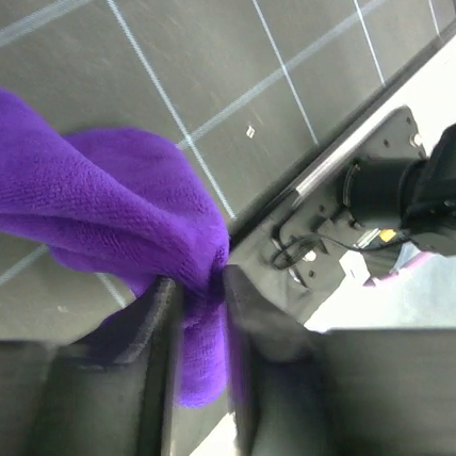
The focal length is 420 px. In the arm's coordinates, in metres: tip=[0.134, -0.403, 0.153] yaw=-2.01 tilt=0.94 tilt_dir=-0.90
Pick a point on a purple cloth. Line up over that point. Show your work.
Purple cloth: at (115, 199)
Where the gripper would land: (202, 274)
Offset right in the image ≈ -0.028 m
Offset up in the image ≈ 0.026 m
Image right, in the arm's axes = (cos(yaw), sin(yaw)) = (cos(-2.01), sin(-2.01)) = (-0.425, -0.905)
Image up, in the arm's axes = (-sin(yaw), cos(yaw)) = (0.905, -0.425)
Move = offset right × image right + offset up × image up = -0.028 × (-0.425, -0.905) + 0.026 × (0.905, -0.425) = (0.035, 0.014) m
Goal = tip + move = (0.134, -0.403) + (0.035, 0.014) = (0.169, -0.389) m
Length of the move = √(0.035² + 0.014²) = 0.038 m
Lined up before the move (within 0.02 m)? 0.038 ≥ 0.02, so no
